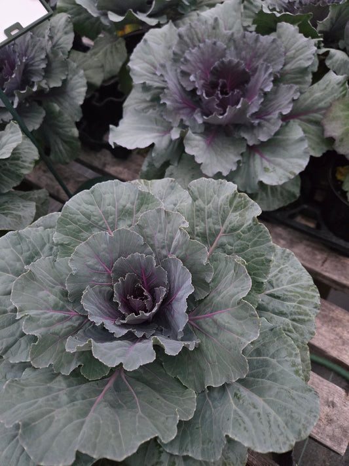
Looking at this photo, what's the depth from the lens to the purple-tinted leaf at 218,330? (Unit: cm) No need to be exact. About 52 cm
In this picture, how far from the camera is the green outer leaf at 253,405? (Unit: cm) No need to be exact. About 51 cm
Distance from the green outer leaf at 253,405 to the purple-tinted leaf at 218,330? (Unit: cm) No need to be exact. About 8 cm
